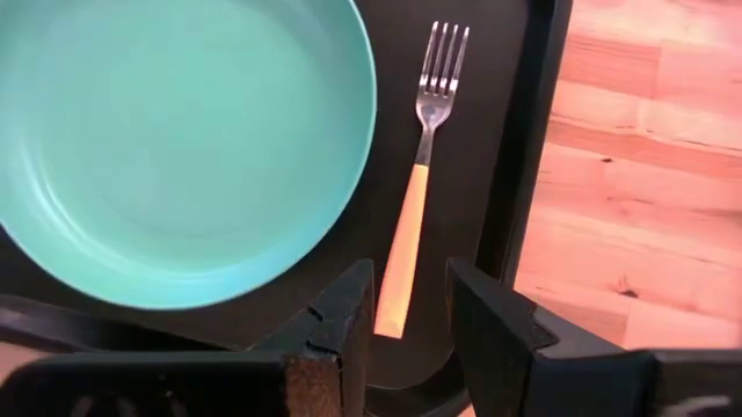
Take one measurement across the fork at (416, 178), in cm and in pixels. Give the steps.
Real size: about 20.1 cm
Edge pixels: (382, 334), (448, 40)
Size in pixels = sqrt((448 - 382)^2 + (334 - 40)^2) = 301 px
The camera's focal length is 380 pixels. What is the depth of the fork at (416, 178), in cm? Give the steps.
Depth = focal length * real size / size in pixels = 380 * 20.1 / 301 = 25.4 cm
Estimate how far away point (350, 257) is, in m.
0.254
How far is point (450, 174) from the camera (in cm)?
25.3
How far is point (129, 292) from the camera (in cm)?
22.7
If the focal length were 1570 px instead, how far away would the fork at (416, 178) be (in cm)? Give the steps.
Depth = focal length * real size / size in pixels = 1570 * 20.1 / 301 = 104.8 cm
